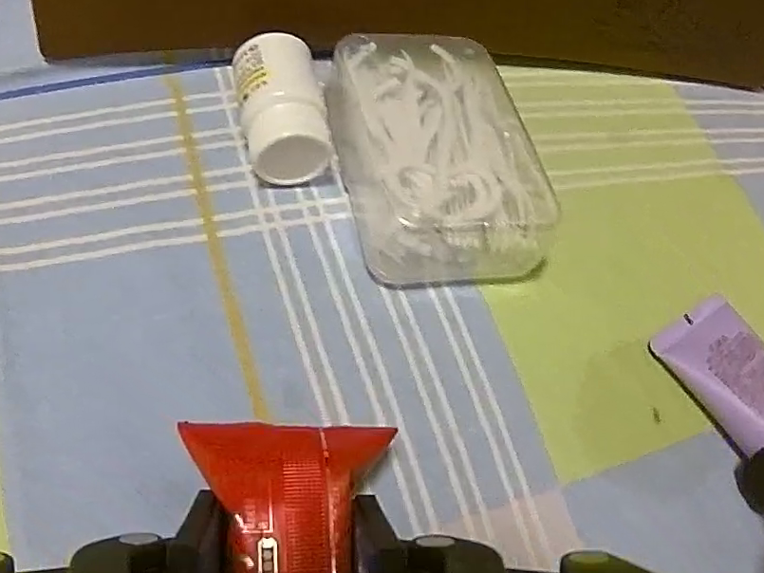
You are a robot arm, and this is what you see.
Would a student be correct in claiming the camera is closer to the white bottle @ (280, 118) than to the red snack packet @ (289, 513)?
no
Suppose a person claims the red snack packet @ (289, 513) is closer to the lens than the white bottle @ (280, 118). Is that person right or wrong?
right
